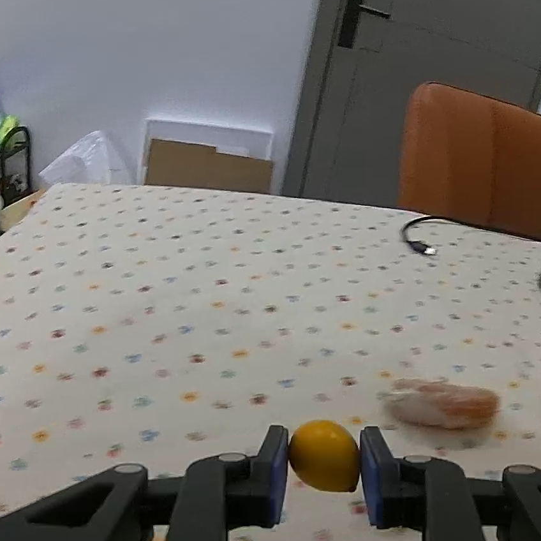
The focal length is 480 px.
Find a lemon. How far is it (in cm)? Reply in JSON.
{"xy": [324, 456], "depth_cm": 13.6}
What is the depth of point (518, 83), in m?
1.54
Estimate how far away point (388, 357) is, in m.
0.31
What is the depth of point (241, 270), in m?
0.37
